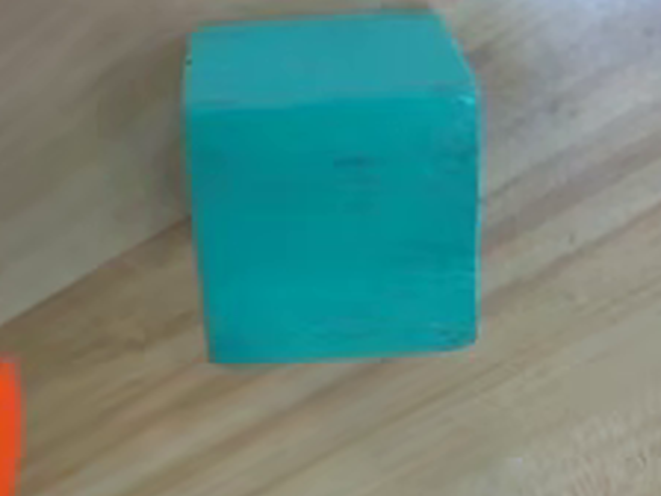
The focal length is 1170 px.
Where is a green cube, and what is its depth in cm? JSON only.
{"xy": [329, 187], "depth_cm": 16.0}
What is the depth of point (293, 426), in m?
0.230
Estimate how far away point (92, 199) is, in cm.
20.4
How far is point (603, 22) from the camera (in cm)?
19.1
